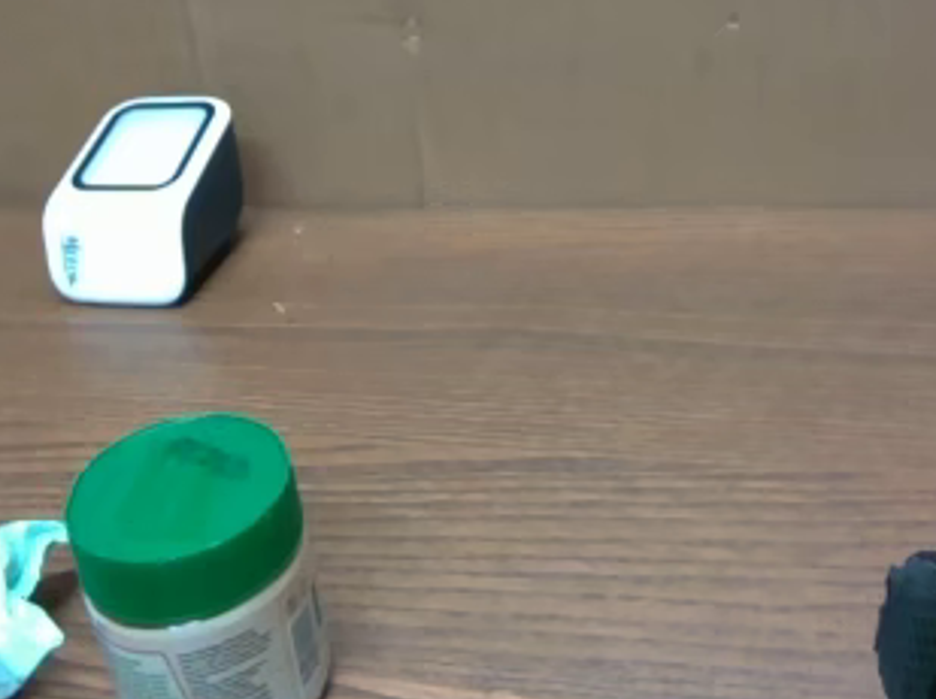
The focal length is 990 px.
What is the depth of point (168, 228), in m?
0.548
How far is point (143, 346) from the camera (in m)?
0.529
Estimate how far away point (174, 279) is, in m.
0.557
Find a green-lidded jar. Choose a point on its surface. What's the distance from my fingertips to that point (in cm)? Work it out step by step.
Where the fingertips would meet: at (413, 599), depth ≈ 9.5 cm
Green-lidded jar: at (186, 503), depth ≈ 27.5 cm
Forward = object depth − fingertip depth = 27.5 − 9.5 = 18.0 cm
Right of the fingertips ≈ -6.4 cm
Down from the fingertips ≈ 4.0 cm
Straight-line distance = √(forward² + right² + down²) = √(18.0² + (-6.4)² + 4.0²) = 19.5 cm
